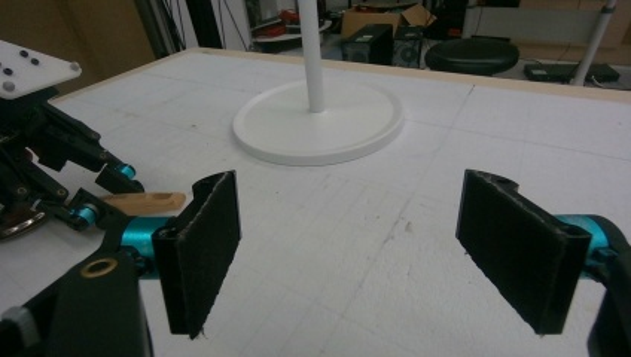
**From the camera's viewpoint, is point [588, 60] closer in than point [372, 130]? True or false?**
false

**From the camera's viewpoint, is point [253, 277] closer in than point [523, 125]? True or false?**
true

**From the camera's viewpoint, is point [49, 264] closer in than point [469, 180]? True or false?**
false

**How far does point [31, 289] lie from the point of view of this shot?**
about 234 mm

